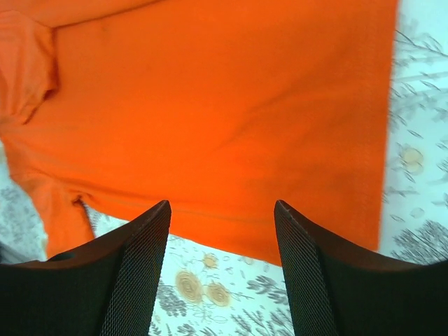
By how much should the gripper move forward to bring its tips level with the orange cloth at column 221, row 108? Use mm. 113 mm
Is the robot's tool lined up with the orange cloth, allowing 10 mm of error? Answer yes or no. No
